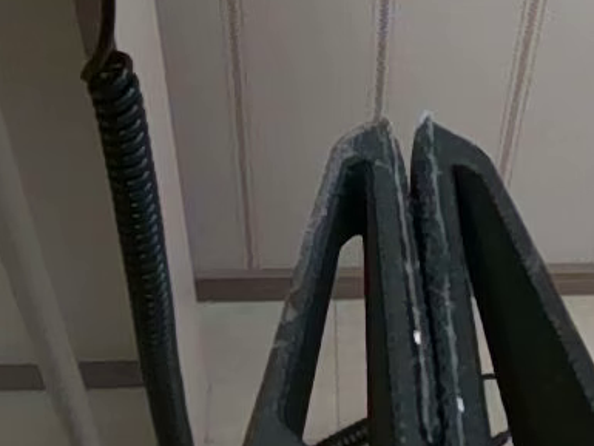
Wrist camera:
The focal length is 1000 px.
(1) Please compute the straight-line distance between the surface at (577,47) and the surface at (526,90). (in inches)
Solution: I'd say 2.5 in.
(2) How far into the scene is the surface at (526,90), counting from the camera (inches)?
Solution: Around 35.6 in.
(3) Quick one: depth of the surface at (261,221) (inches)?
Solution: It's roughly 42.0 in from the lens.
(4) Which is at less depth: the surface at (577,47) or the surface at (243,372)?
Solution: It looks like the surface at (577,47) is nearer.
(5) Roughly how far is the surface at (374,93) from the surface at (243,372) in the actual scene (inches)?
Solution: That's roughly 14.8 in.
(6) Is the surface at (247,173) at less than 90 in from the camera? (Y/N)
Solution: Y
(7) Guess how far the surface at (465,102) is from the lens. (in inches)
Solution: It's roughly 36.3 in from the lens.
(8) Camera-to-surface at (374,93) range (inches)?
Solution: About 35.9 in from the camera.
